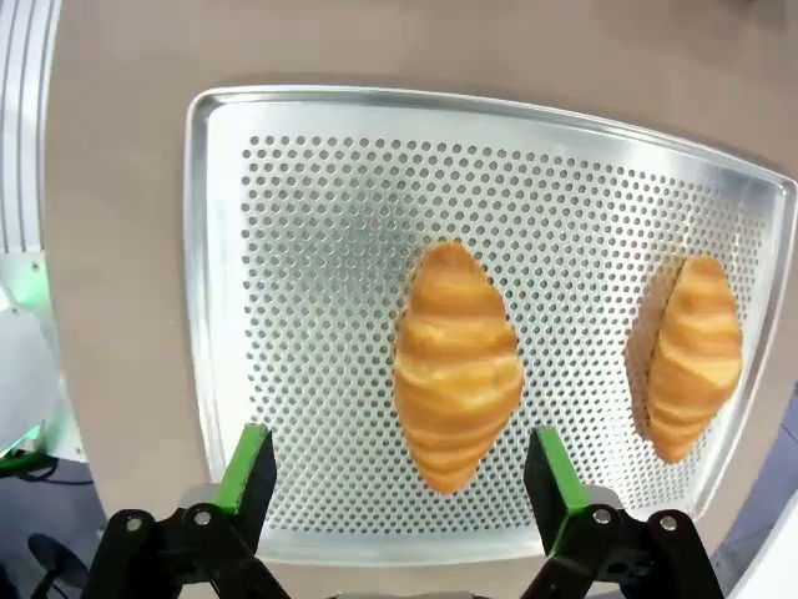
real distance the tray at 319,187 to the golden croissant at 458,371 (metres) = 0.12
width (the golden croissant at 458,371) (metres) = 0.07
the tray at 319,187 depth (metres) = 0.22
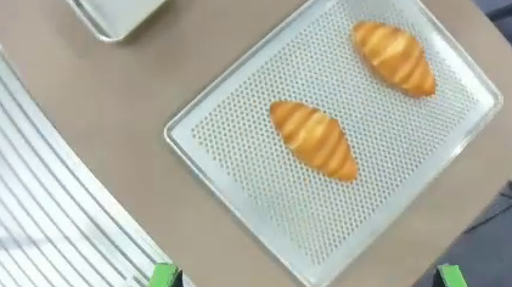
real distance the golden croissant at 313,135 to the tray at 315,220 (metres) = 0.12
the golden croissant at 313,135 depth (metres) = 0.56
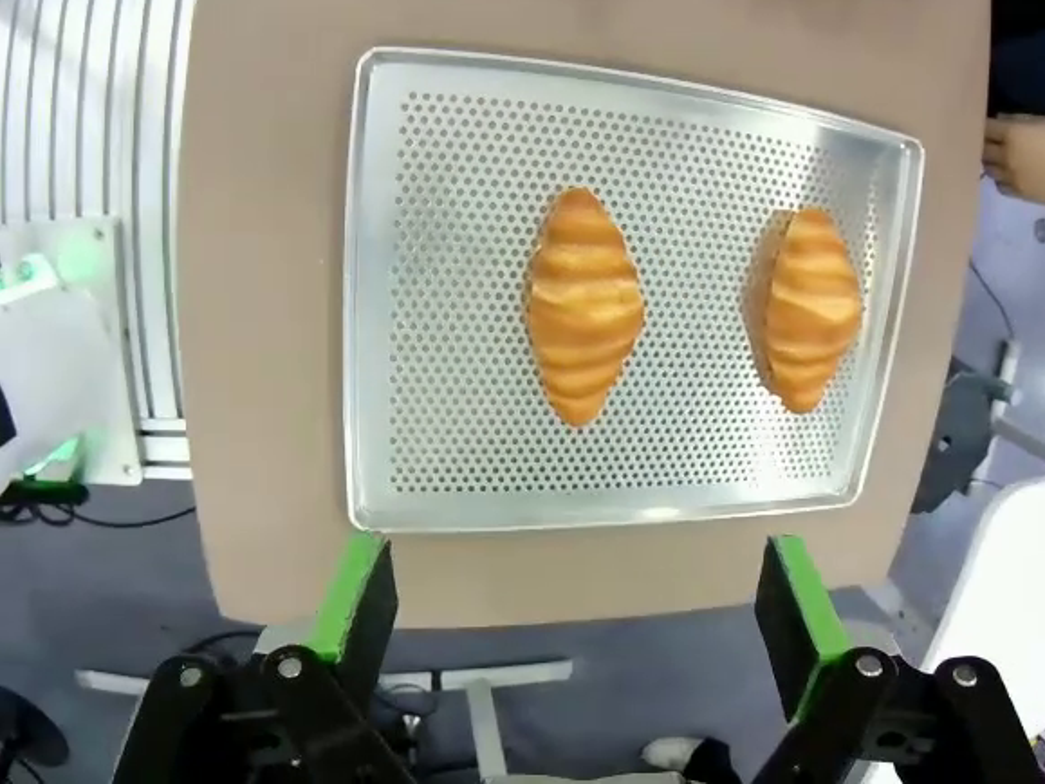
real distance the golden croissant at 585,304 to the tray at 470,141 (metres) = 0.12
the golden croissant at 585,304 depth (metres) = 0.37
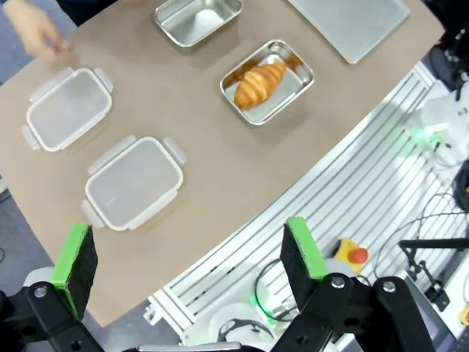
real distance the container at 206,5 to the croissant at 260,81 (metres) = 0.25
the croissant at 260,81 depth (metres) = 0.68
